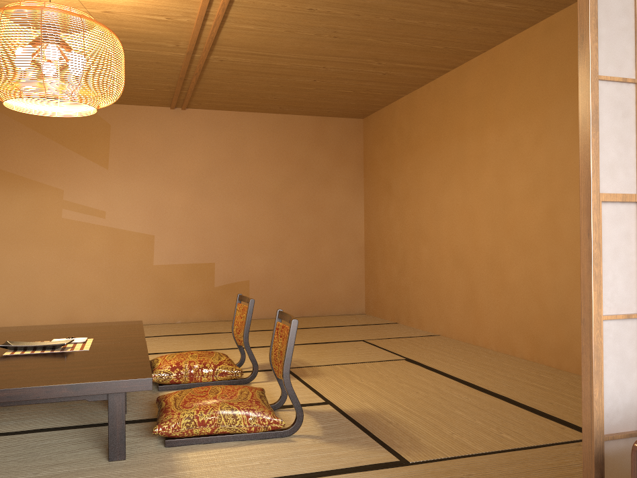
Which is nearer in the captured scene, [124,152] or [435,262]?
[435,262]

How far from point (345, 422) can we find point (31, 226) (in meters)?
4.88

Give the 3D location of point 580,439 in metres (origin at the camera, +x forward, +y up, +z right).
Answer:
(2.67, -0.90, 1.18)

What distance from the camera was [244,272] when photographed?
716 cm

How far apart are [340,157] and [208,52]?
113 inches

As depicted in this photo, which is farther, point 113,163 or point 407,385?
point 113,163

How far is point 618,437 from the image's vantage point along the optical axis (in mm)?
1455

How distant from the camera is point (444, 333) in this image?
570 centimetres

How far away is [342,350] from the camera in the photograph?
500 centimetres

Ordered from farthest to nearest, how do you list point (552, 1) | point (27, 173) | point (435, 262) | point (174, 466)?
point (27, 173) → point (435, 262) → point (552, 1) → point (174, 466)

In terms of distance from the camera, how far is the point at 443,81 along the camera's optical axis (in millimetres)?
5684

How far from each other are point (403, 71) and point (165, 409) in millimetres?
3968

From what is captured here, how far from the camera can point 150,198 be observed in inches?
270

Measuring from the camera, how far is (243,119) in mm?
7185

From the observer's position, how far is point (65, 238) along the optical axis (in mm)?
6573

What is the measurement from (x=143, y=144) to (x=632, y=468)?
21.2ft

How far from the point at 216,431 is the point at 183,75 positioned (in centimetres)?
384

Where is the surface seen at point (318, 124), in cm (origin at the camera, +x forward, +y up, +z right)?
(747, 144, 0)

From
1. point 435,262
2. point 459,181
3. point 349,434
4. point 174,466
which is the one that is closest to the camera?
point 174,466

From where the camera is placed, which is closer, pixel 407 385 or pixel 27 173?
pixel 407 385

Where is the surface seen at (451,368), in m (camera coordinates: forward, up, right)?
(4.24, -0.92, 0.95)

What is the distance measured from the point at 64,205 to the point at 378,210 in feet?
11.7

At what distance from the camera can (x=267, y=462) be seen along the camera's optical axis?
2.43 m
